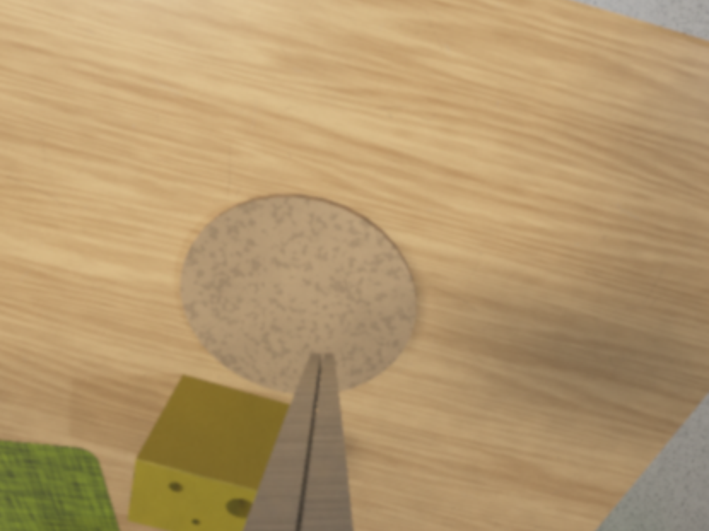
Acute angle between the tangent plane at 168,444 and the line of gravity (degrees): 0
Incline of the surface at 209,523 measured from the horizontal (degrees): 0
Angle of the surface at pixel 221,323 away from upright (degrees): 90
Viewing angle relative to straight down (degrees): 30
